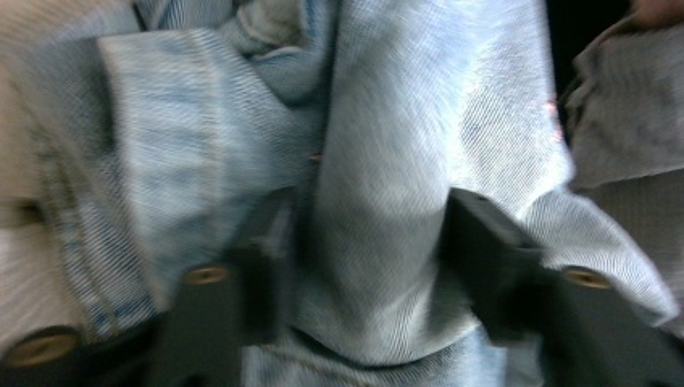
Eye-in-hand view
distance point (x=420, y=339) and point (x=426, y=79)
1: 11.9 centimeters
2: 21.2 centimeters
3: 37.7 centimeters
4: 6.7 centimeters
4

Estimate how far from the lens point (x=446, y=45) is.
1: 8.9 centimeters
2: 21.9 centimeters
3: 14.0 centimeters
4: 34.3 centimeters
1

How far would I have to move to get from point (x=529, y=89) to point (x=325, y=23) in a straight line?
1: 6.9 centimeters
2: 4.3 centimeters
1

For my depth test, please say which of point (x=529, y=89) and point (x=355, y=239) is the farther object.
1: point (x=529, y=89)
2: point (x=355, y=239)
1

